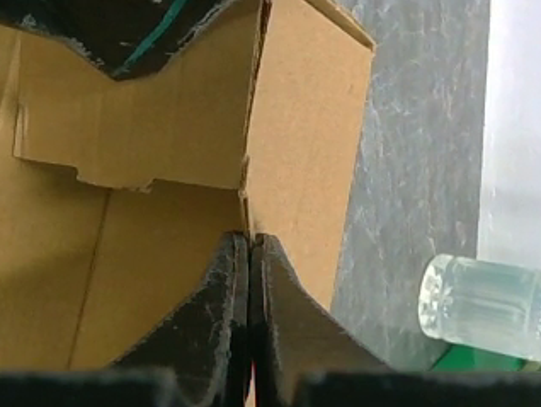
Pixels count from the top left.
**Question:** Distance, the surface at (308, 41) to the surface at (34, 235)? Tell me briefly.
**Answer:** roughly 107 millimetres

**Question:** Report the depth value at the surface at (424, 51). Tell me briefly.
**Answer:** The camera is 458 millimetres from the surface at (424, 51).

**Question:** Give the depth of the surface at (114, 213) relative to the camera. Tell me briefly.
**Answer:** It's about 220 millimetres away.

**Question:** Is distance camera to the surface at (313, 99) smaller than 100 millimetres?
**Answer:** No.

